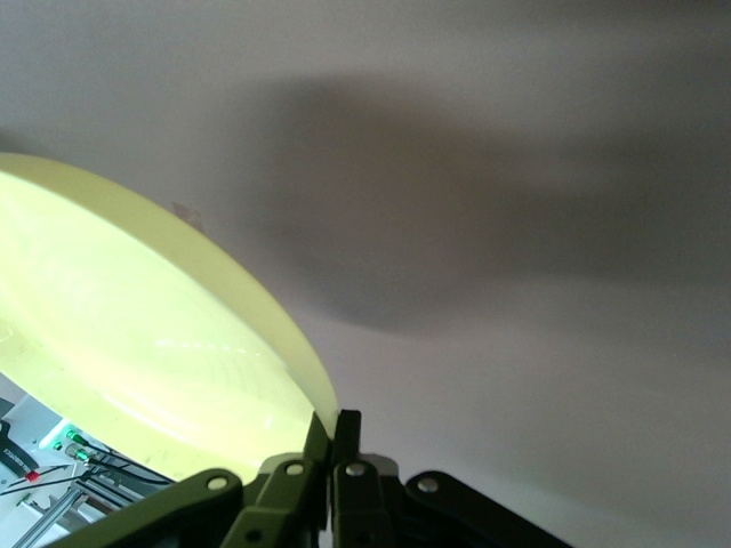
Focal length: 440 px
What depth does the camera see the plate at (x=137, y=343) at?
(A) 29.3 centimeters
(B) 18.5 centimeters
B
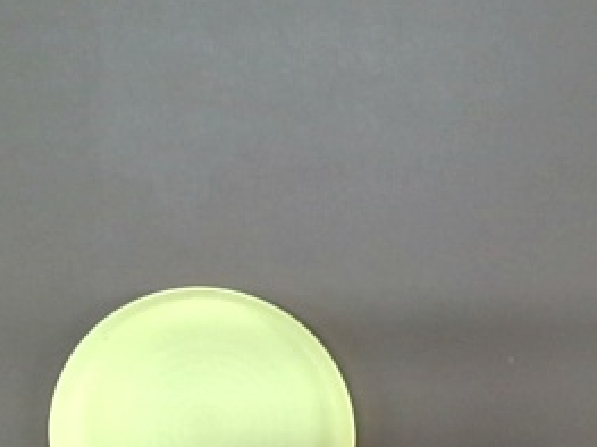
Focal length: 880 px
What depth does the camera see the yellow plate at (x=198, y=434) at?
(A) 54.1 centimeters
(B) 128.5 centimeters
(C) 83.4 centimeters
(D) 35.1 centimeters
A
